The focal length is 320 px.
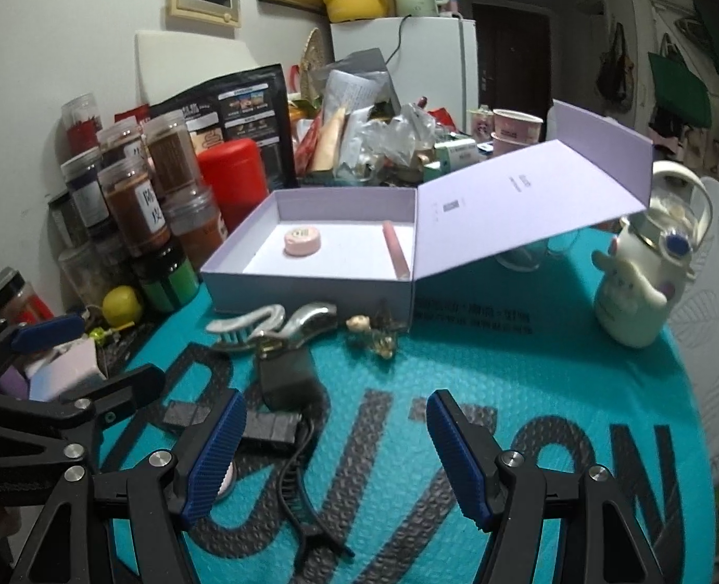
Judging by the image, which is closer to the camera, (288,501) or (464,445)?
(464,445)

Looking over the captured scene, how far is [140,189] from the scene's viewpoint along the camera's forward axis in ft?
0.946

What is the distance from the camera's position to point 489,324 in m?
0.305

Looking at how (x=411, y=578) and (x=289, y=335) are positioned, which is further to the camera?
(x=289, y=335)

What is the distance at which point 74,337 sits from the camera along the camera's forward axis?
0.152 metres

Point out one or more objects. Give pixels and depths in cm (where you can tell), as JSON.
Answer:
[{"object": "box", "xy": [312, 290], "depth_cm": 29.9}, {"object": "white fridge", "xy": [421, 62], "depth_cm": 89.0}, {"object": "white character bottle", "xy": [639, 284]}]

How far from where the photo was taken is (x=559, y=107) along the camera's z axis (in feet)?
0.986

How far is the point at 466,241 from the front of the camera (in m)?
0.272

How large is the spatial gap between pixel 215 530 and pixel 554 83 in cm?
424.0

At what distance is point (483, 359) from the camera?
0.270 meters

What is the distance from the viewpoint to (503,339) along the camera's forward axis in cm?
28.8

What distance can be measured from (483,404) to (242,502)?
200 mm

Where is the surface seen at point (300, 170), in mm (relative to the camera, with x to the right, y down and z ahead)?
(-106, -225, 553)

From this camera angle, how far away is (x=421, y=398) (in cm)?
24.6

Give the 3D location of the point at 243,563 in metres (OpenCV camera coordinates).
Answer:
(-0.073, 0.177, 0.143)

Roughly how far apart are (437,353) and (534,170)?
235 millimetres

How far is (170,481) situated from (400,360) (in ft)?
0.767

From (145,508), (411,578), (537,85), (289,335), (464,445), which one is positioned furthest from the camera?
(537,85)
